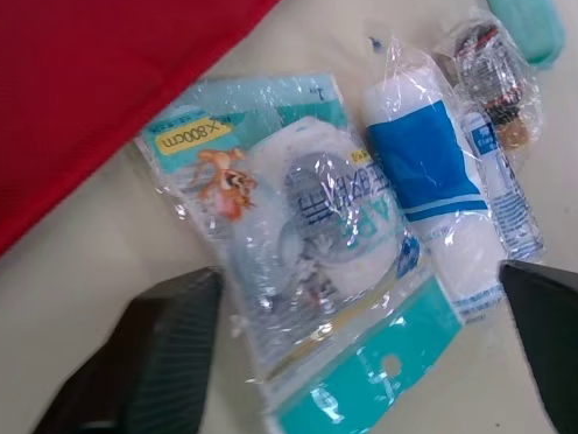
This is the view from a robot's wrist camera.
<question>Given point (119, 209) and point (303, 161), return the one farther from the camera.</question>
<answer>point (303, 161)</answer>
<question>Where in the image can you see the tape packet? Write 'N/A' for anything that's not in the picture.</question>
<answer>(309, 258)</answer>
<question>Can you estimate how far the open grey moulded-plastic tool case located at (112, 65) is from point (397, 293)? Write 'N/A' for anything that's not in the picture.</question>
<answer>N/A</answer>
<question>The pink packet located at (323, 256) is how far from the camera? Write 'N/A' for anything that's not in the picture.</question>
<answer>N/A</answer>
